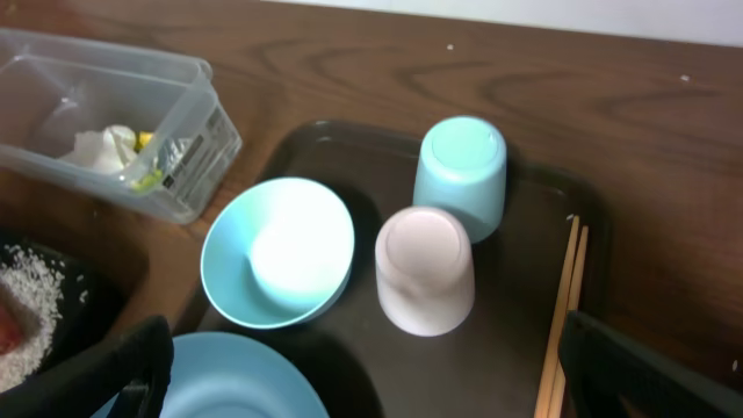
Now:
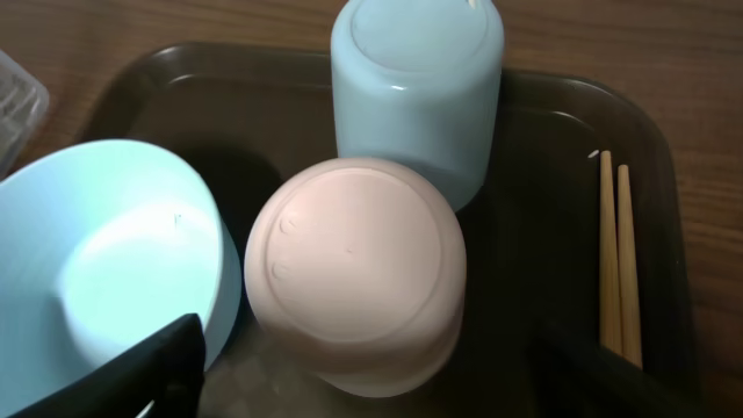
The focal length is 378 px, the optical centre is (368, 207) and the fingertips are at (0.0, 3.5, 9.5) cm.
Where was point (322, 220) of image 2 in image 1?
[411, 232]
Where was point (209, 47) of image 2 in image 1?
[341, 123]
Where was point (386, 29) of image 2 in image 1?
[448, 147]
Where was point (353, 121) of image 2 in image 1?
[427, 187]
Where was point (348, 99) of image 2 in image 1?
[425, 177]
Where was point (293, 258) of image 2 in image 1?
[397, 246]
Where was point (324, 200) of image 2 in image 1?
[412, 224]
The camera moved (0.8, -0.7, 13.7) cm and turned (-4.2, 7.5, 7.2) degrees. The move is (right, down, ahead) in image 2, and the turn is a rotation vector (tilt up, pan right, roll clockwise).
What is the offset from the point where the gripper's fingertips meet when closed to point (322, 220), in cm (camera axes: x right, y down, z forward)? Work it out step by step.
Same point in image 1: (411, 232)
Lens distortion: small
Without the rotation = (411, 232) rotated by (4.2, -7.5, -7.2) degrees = (362, 202)
Shift in x = 362 - 322 = 40 px
Pixels from centre = 362 - 368 = -6 px
Depth = (focal length * move right - pixels from centre * move ahead) / shift = (378 * 0.8 - (-6) * 13.7) / 40 = (302.4 - (-82.2)) / 40 = 384.6 / 40 = 9.6 cm
Right of the camera = (x - centre x) * depth / focal length = (322 - 368) * 9.6 / 378 = -1.2 cm
Down from the camera = (y - centre y) * depth / focal length = (220 - 207) * 9.6 / 378 = 0.3 cm
From the fingertips = (right, down, depth) - fingertips = (-1.2, 0.3, 9.6) - (0.0, 3.5, 9.5) = (-1.2, -3.2, 0.1) cm
Would the fingertips close on that exact spot? no
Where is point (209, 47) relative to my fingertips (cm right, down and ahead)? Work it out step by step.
Same point in image 1: (341, 123)
Lens distortion: small
Without the rotation = (341, 123) rotated by (4.2, -7.5, -7.2) degrees = (277, 99)
Shift in x = 277 - 209 = 68 px
Pixels from centre = 277 - 368 = -91 px
Depth = (focal length * move right - pixels from centre * move ahead) / shift = (378 * 0.8 - (-91) * 13.7) / 68 = (302.4 - (-1246.7)) / 68 = 1549.1 / 68 = 22.8 cm
Right of the camera: about -9.7 cm
Down from the camera: about -9.8 cm
From the fingertips = (right, down, depth) - fingertips = (-9.7, -9.8, 22.8) - (0.0, 3.5, 9.5) = (-9.7, -13.3, 13.3) cm
Would the fingertips close on that exact spot? no
